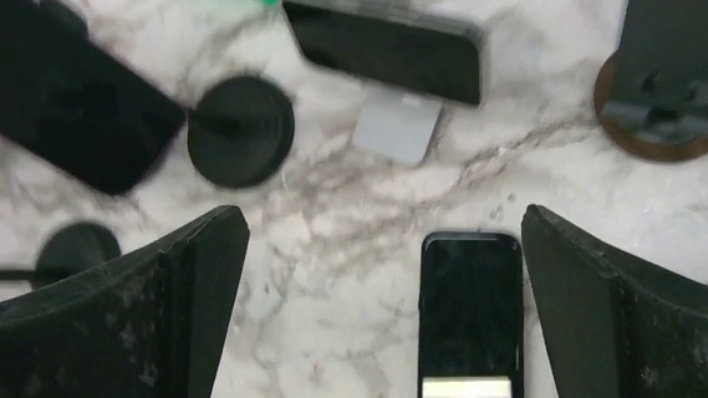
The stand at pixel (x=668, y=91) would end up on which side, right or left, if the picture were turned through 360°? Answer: right
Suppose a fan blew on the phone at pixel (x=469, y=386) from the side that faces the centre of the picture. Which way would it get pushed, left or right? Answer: right
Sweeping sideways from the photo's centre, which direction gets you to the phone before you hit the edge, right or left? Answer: right
